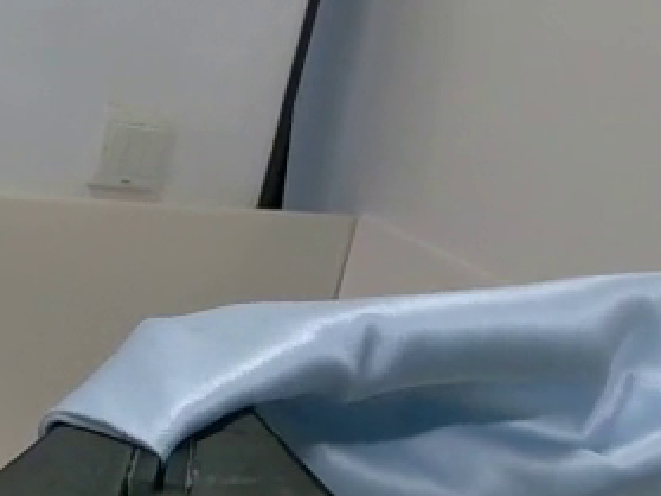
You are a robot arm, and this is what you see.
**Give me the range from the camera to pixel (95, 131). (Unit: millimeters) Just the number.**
936

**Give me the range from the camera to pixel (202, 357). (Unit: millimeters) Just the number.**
126

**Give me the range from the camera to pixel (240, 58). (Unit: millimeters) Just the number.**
1037

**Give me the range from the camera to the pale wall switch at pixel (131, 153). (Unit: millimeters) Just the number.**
980

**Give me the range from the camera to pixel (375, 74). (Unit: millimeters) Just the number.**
1154

